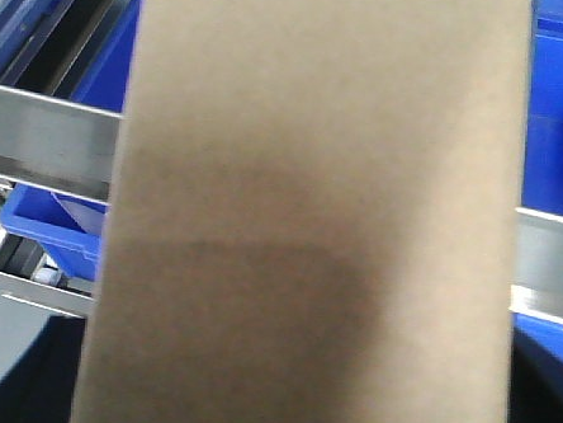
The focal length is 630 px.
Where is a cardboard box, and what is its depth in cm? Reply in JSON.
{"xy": [315, 205], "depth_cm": 7.6}
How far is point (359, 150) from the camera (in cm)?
7.7
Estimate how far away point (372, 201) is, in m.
0.076
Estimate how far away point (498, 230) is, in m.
0.077
